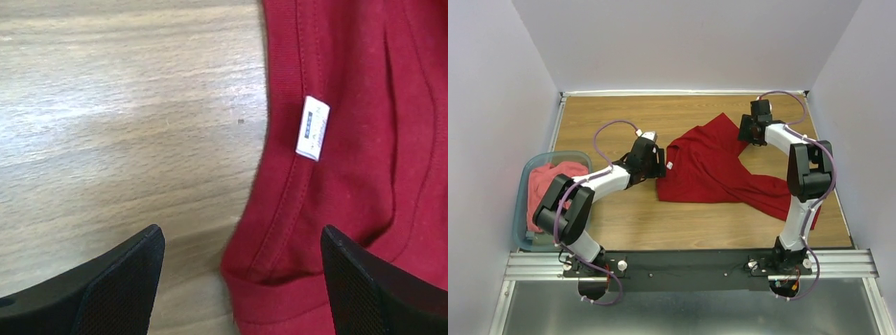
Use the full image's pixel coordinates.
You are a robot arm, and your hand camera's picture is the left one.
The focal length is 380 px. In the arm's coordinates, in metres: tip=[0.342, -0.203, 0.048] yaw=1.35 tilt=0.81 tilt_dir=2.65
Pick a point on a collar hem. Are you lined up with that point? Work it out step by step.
Collar hem: at (277, 267)
Where the gripper would land, going straight down: (224, 218)
Offset right in the picture ≈ 0.025 m
Offset up in the picture ≈ -0.024 m
Picture right, in the arm's axes = (cos(yaw), sin(yaw)) = (cos(1.35), sin(1.35)) = (0.219, 0.976)
Picture up, in the arm's axes = (-sin(yaw), cos(yaw)) = (-0.976, 0.219)
Move = offset right × picture right + offset up × picture up = 0.025 × (0.219, 0.976) + (-0.024) × (-0.976, 0.219) = (0.029, 0.019) m
Target = tip + move = (0.342, -0.203) + (0.029, 0.019) = (0.371, -0.184) m
Length of the move = √(0.029² + 0.019²) = 0.035 m
Lined up (within 0.02 m)? 0.035 ≥ 0.02, so no
